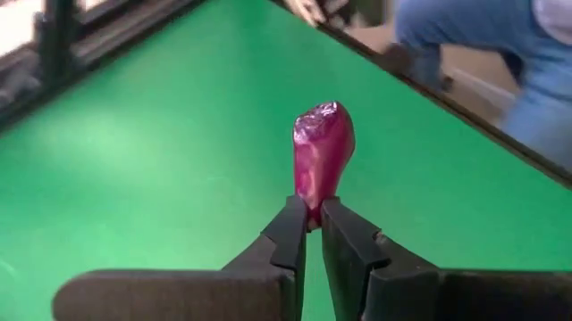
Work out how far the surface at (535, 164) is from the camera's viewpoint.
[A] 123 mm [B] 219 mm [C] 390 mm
B
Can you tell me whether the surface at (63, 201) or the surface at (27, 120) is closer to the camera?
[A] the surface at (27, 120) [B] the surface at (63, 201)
B
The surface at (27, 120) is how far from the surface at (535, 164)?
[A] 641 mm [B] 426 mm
B
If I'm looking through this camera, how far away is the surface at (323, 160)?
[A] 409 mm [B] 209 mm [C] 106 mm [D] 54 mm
C
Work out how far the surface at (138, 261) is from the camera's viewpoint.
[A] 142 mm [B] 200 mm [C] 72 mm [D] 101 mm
B
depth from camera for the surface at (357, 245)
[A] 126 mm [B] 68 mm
B
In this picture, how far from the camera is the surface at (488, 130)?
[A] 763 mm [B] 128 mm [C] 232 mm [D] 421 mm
C
